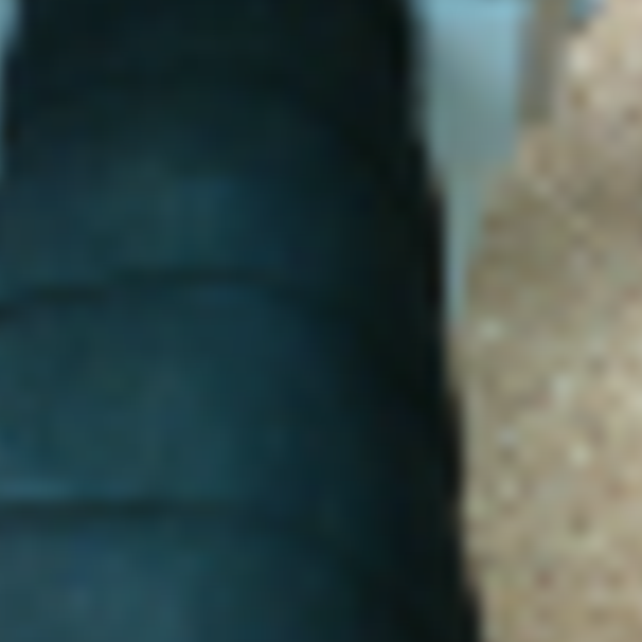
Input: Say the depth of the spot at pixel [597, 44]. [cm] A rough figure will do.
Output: 34 cm
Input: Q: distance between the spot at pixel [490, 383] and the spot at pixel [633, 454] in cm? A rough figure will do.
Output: 3 cm
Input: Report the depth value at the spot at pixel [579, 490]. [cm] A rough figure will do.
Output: 28 cm
